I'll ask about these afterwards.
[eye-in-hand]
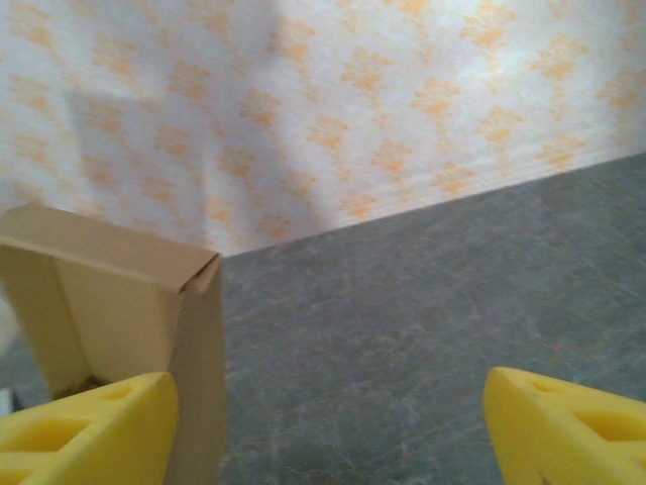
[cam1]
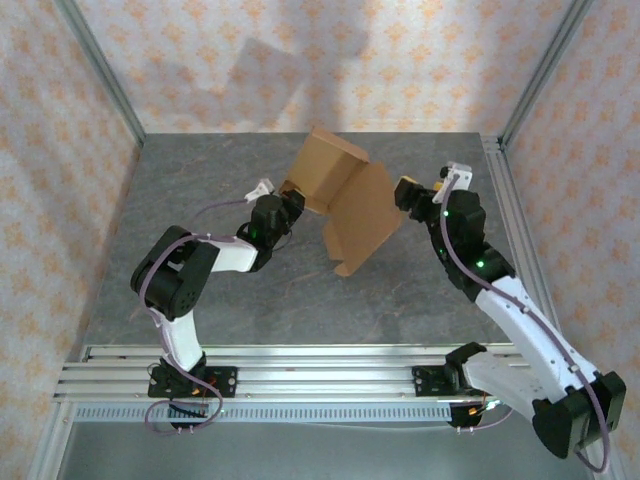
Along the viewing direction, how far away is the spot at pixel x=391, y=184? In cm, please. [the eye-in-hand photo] 57.7
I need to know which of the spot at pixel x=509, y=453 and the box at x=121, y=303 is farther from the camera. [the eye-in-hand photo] box at x=121, y=303
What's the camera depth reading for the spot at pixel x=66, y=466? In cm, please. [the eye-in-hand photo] 5.7
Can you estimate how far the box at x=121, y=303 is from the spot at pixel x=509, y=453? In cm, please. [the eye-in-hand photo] 28.3
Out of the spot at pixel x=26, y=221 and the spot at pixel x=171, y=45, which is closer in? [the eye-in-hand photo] spot at pixel x=26, y=221
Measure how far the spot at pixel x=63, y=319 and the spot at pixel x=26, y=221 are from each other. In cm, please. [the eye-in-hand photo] 10.1
